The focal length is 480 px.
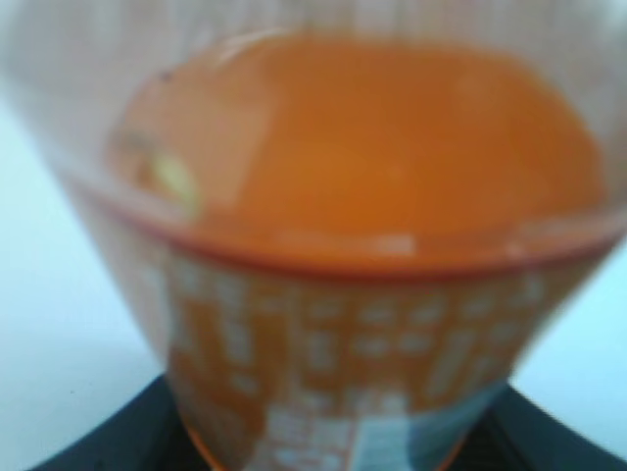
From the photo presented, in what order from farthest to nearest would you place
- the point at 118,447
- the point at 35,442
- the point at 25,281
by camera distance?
the point at 25,281, the point at 35,442, the point at 118,447

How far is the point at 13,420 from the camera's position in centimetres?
16.8

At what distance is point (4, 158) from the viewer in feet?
0.856

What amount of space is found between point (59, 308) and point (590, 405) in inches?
8.05

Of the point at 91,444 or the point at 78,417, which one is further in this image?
the point at 78,417

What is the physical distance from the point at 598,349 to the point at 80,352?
197mm

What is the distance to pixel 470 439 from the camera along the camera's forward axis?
0.279ft

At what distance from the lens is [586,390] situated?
174 millimetres

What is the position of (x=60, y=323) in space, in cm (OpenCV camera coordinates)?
(-10.1, 4.1, 19.3)

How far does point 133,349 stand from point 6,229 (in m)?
0.096

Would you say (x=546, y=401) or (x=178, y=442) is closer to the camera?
(x=178, y=442)

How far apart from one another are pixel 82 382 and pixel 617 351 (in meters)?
0.200

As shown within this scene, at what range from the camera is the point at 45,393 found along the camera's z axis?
0.174 meters

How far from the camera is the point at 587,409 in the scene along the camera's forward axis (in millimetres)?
169

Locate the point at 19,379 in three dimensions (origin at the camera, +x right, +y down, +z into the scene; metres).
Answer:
(-0.108, 0.058, 0.178)

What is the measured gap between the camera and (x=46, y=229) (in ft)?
0.745

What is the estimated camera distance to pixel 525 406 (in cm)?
8.1
